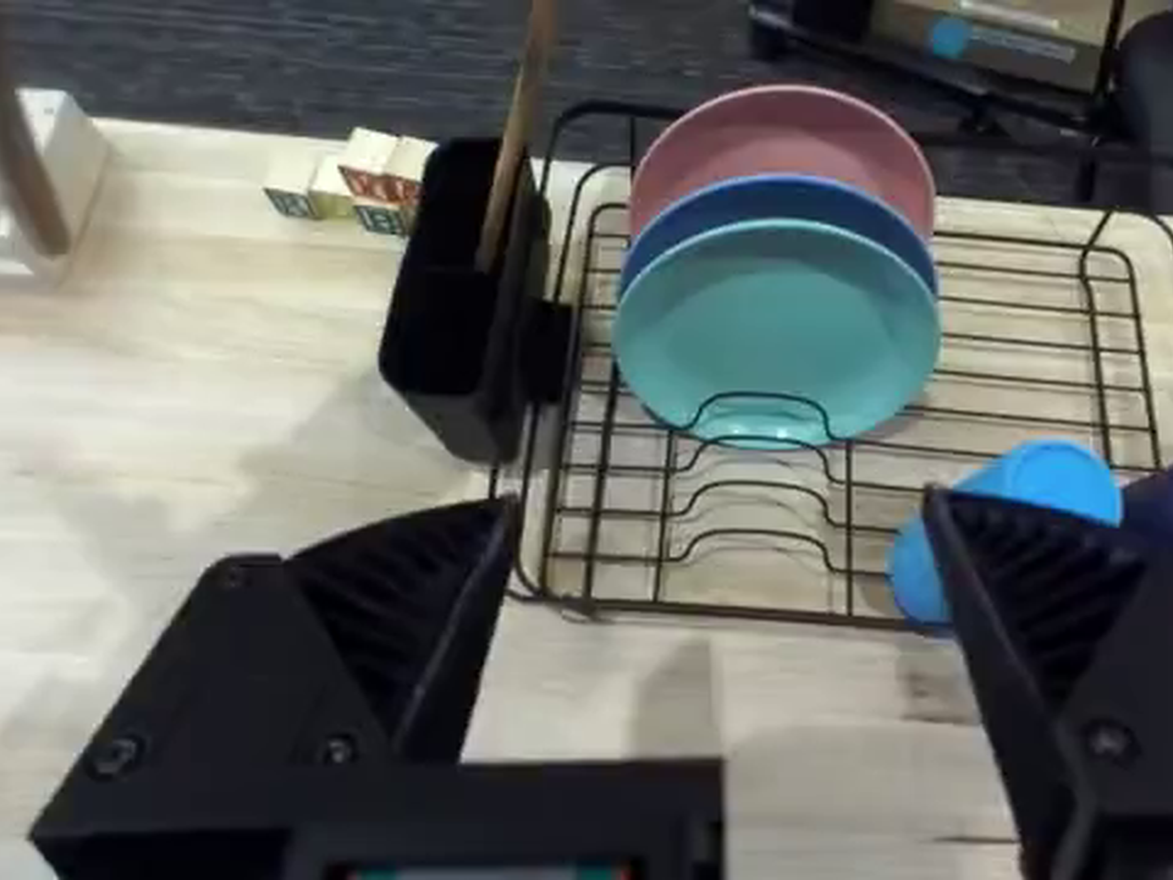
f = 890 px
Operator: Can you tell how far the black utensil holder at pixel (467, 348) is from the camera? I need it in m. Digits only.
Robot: 0.514
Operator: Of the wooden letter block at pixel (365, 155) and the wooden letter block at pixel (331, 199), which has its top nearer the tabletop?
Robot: wooden letter block at pixel (331, 199)
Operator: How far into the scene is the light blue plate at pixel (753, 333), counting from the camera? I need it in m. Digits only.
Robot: 0.499
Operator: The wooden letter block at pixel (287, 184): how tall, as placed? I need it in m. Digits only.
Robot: 0.030
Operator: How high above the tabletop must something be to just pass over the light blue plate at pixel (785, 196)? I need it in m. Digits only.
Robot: 0.162
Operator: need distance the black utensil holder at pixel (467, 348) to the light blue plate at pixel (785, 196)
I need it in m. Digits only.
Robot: 0.204
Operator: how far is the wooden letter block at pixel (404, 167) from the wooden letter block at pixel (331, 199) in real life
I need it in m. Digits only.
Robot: 0.068
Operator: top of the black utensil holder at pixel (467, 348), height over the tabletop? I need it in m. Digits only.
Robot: 0.127
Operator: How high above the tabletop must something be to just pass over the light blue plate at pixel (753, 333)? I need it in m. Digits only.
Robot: 0.143
